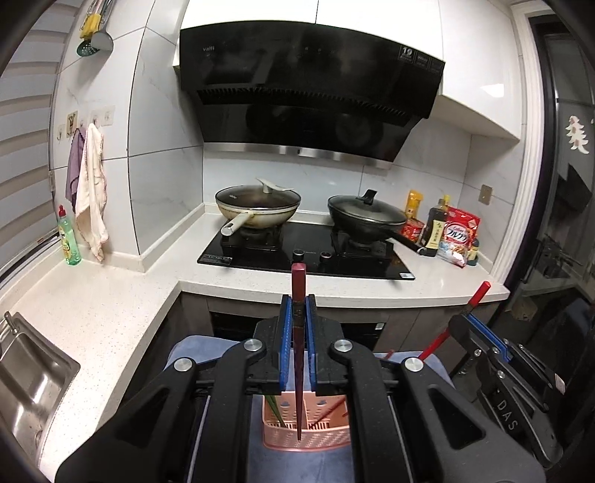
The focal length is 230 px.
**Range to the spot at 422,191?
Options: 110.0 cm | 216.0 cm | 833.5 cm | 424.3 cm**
110.0 cm

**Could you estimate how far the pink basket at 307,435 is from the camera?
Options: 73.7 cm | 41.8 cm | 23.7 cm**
23.7 cm

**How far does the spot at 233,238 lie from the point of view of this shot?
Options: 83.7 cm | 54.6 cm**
83.7 cm

